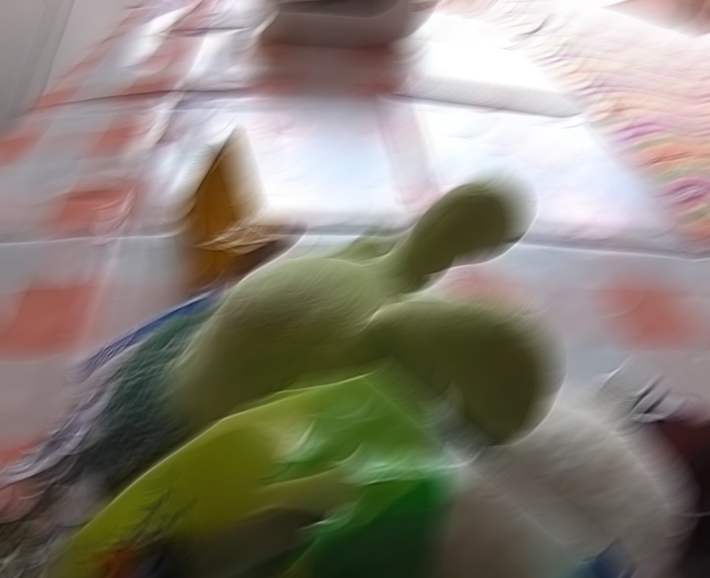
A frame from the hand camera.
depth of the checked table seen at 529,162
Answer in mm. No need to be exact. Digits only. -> 493
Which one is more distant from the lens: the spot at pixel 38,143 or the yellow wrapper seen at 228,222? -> spot at pixel 38,143
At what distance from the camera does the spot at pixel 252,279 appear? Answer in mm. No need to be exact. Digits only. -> 132
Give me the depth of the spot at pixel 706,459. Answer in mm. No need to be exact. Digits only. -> 218
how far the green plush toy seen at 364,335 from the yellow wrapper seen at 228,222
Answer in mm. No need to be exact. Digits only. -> 235
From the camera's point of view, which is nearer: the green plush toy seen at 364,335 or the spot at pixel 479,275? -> green plush toy seen at 364,335
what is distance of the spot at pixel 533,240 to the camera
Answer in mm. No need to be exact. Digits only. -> 397
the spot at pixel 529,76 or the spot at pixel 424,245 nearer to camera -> spot at pixel 424,245
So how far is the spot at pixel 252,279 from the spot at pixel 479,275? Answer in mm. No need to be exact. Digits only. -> 242
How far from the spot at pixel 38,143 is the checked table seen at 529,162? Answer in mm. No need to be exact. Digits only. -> 402
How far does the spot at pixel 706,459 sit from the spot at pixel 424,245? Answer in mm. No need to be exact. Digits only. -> 165
